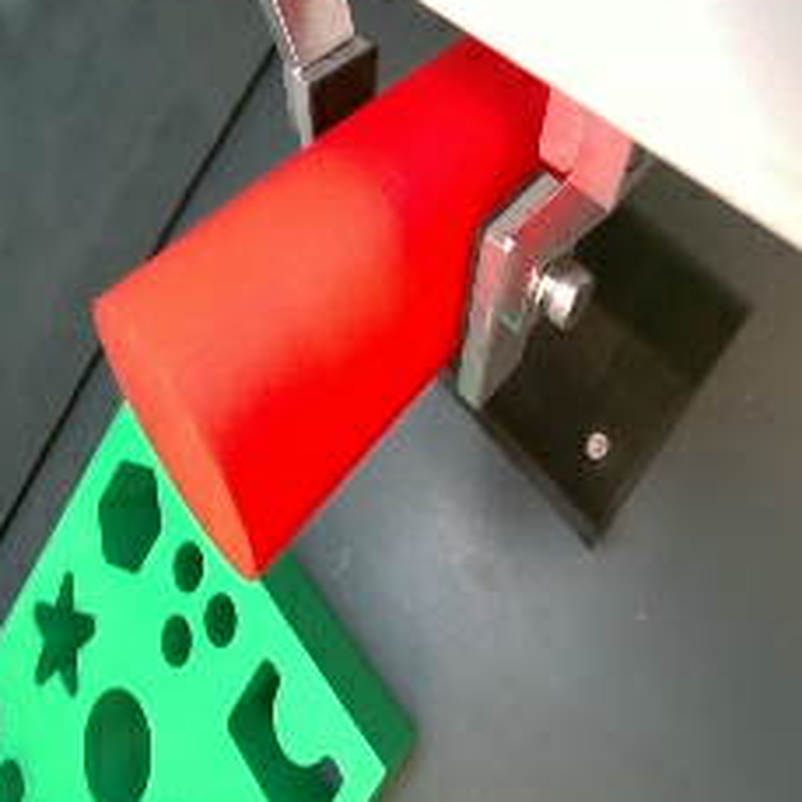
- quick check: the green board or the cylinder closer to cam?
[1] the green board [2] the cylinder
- 2
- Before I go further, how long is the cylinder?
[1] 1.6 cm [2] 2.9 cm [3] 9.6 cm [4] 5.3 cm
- 3
